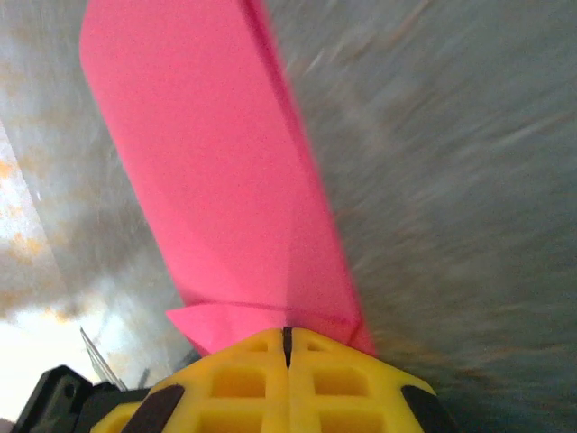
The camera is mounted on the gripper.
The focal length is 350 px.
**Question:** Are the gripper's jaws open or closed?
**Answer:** Closed, or nearly so

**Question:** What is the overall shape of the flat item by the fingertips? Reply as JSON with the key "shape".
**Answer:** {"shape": "long rectangular strip"}

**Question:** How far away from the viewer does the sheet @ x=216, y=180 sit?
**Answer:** 9.9 centimeters

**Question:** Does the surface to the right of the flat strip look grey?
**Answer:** Yes, the surface to the right of the strip looks grey.

